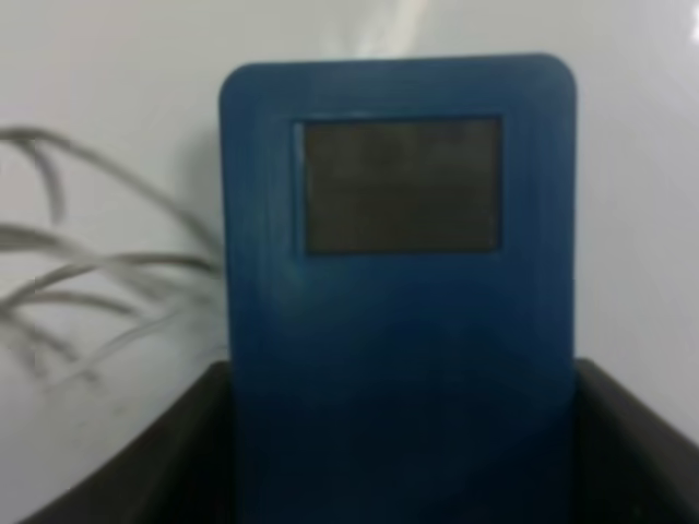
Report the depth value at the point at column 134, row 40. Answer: 15.6 cm.
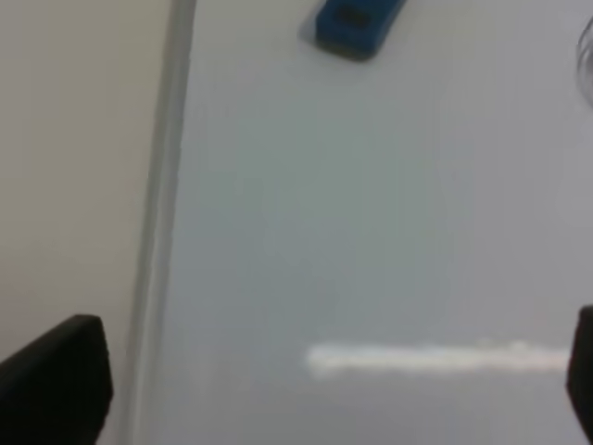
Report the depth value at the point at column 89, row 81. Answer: 46.6 cm.
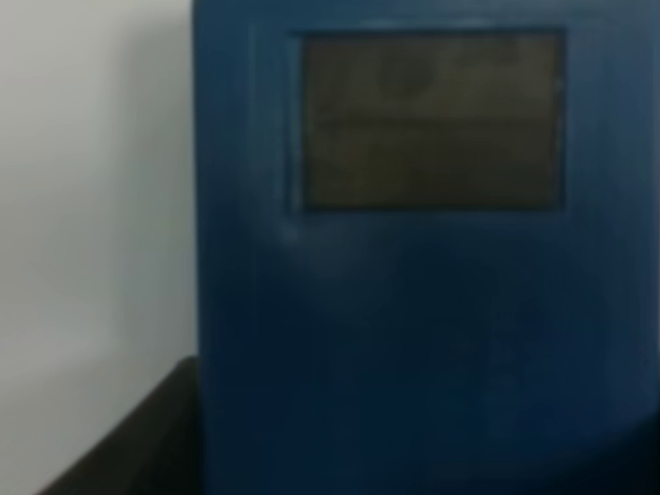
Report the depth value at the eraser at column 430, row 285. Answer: 9.6 cm.
